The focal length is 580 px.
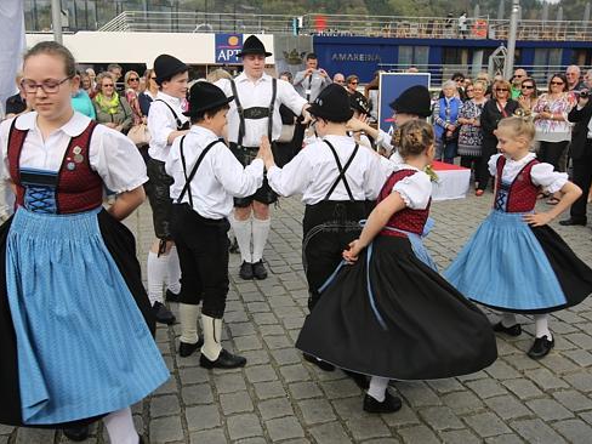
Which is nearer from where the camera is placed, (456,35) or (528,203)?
(528,203)

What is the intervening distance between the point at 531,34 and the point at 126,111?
123 feet

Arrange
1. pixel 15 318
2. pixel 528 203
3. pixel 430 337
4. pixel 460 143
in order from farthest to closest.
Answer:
pixel 460 143
pixel 528 203
pixel 430 337
pixel 15 318

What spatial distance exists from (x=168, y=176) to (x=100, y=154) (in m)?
2.00

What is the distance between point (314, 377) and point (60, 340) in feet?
5.91

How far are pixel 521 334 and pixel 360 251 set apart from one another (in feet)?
6.06

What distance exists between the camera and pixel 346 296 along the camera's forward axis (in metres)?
3.21

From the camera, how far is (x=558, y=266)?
405cm

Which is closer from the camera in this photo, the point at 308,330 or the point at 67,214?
the point at 67,214

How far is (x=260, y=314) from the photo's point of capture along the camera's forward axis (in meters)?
4.70

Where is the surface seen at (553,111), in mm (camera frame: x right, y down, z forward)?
(3854, -1662, 8876)

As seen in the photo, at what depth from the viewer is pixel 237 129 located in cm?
547

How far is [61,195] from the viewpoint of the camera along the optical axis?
8.25 ft

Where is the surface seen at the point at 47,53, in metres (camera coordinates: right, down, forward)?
(-1.05, -0.71, 2.41)

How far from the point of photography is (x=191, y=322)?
390 centimetres

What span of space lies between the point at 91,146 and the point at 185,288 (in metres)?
1.52

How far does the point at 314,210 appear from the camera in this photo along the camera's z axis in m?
3.60

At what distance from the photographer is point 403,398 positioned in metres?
3.52

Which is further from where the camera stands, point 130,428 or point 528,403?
point 528,403

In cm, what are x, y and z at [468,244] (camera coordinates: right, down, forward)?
(129, 17, 440)

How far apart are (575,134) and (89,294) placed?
7.38m

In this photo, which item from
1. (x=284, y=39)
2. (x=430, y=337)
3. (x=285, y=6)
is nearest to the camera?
(x=430, y=337)

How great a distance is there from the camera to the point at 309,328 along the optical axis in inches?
126
